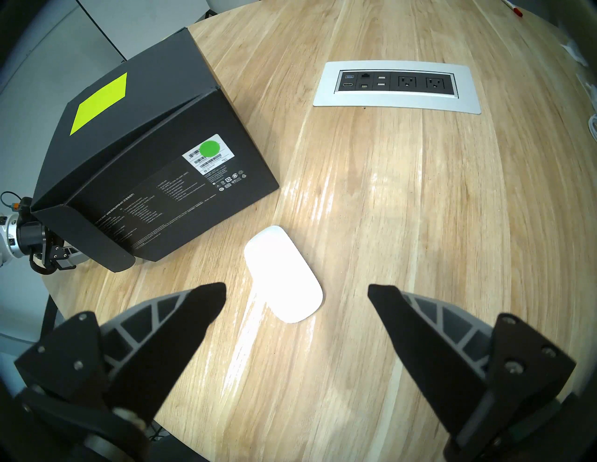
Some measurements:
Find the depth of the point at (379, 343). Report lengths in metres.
0.205 m
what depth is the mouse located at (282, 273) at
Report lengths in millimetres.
250 mm
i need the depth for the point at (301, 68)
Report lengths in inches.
15.6 in
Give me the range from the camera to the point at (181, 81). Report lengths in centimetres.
18.0 cm
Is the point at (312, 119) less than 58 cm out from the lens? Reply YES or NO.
YES
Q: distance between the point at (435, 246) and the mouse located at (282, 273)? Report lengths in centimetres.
16.5 cm
